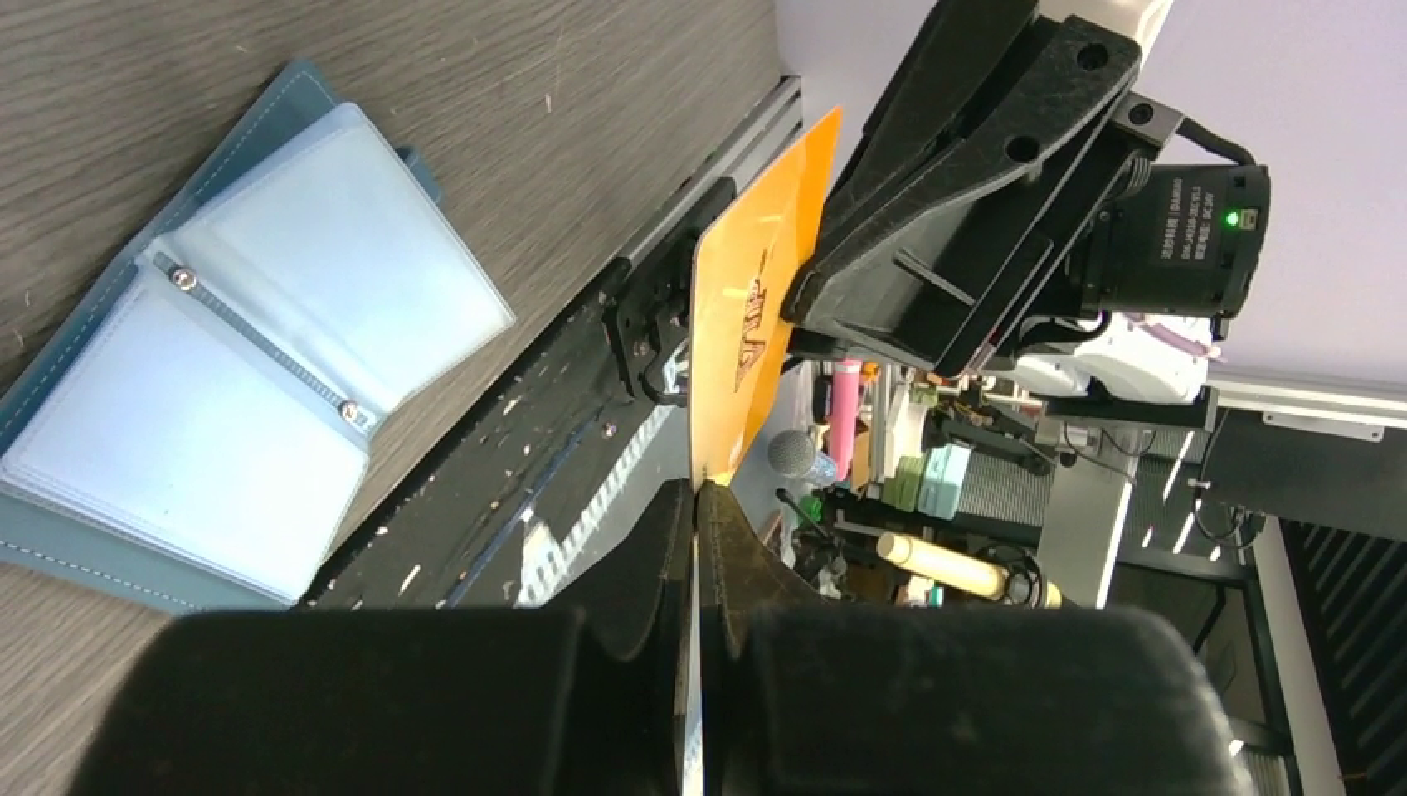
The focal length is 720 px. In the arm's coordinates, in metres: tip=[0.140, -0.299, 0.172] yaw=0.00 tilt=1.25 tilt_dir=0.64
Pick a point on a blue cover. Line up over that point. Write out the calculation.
Blue cover: at (50, 543)
Going straight down, the gripper lands at: (222, 413)
Error right in the picture ≈ -0.042 m
Error up in the picture ≈ -0.022 m
Picture right, in the arm's axes = (cos(yaw), sin(yaw)) = (cos(0.00), sin(0.00)) = (1.000, 0.000)
Picture up, in the arm's axes = (-sin(yaw), cos(yaw)) = (0.000, 1.000)
Move = error right × picture right + error up × picture up = -0.042 × (1.000, 0.000) + (-0.022) × (0.000, 1.000) = (-0.042, -0.022) m
Goal = tip + move = (0.140, -0.299) + (-0.042, -0.022) = (0.098, -0.321) m
Distance to move = √((-0.042)² + (-0.022)²) = 0.047 m
Lined up already (within 0.02 m)? 0.047 ≥ 0.02, so no
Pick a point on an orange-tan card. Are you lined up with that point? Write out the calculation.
Orange-tan card: at (759, 239)
Going straight down, the gripper lands at: (222, 413)
Error right in the picture ≈ -0.003 m
Error up in the picture ≈ 0.051 m
Picture right, in the arm's axes = (cos(yaw), sin(yaw)) = (cos(0.00), sin(0.00)) = (1.000, 0.000)
Picture up, in the arm's axes = (-sin(yaw), cos(yaw)) = (0.000, 1.000)
Move = error right × picture right + error up × picture up = -0.003 × (1.000, 0.000) + 0.051 × (0.000, 1.000) = (-0.003, 0.051) m
Goal = tip + move = (0.140, -0.299) + (-0.003, 0.051) = (0.137, -0.248) m
Distance to move = √((-0.003)² + 0.051²) = 0.051 m
Lined up (within 0.02 m)? 0.051 ≥ 0.02, so no
